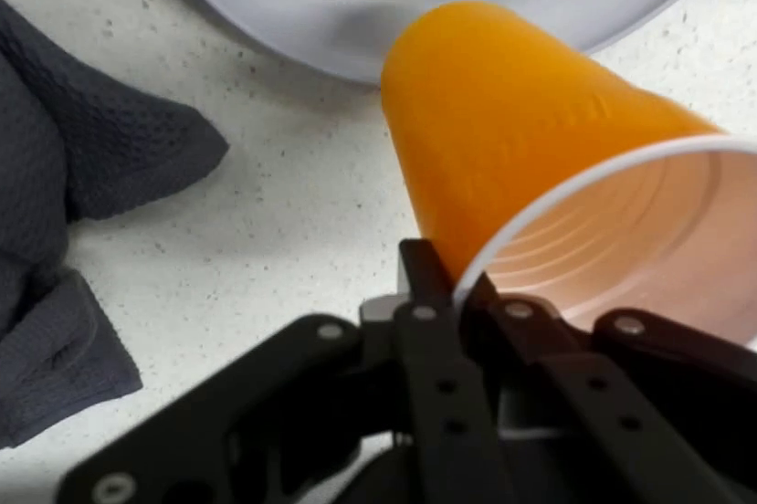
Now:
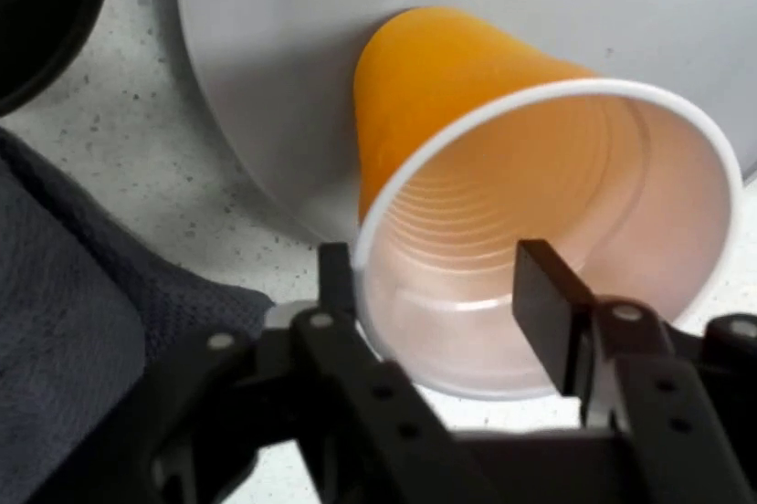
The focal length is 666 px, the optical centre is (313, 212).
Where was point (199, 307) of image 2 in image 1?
[116, 110]
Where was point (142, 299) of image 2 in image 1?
[57, 103]
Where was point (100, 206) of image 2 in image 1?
out of view
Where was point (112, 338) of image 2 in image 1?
[22, 138]
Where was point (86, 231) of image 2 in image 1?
out of view
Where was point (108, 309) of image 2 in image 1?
[13, 102]
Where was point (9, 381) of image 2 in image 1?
out of view
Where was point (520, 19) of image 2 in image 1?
out of view
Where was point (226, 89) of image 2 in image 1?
out of view
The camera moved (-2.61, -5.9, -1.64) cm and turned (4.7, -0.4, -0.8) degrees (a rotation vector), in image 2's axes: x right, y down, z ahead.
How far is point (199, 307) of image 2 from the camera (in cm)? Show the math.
Match in image 1: (116, 110)
Lens distortion: small
Without the rotation = (116, 110) rotated by (-4.7, 0.4, 0.8) degrees = (124, 163)
Disparity in y = 163 - 307 = -144 px
Pixels from centre = 163 - 212 = -49 px
Depth = (focal length × move down - pixels from centre × move ahead) / disparity = (666 × (-5.9) - (-49) × (-1.64)) / (-144) = (-3929.4 - 80.36) / (-144) = -4009.76 / (-144) = 27.8 cm
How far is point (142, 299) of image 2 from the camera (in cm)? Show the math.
Match in image 1: (57, 103)
Lens distortion: small
Without the rotation = (57, 103) rotated by (-4.7, 0.4, 0.8) degrees = (66, 155)
Disparity in y = 155 - 299 = -144 px
Pixels from centre = 155 - 212 = -57 px
Depth = (focal length × move down - pixels from centre × move ahead) / disparity = (666 × (-5.9) - (-57) × (-1.64)) / (-144) = (-3929.4 - 93.48) / (-144) = -4022.88 / (-144) = 27.9 cm
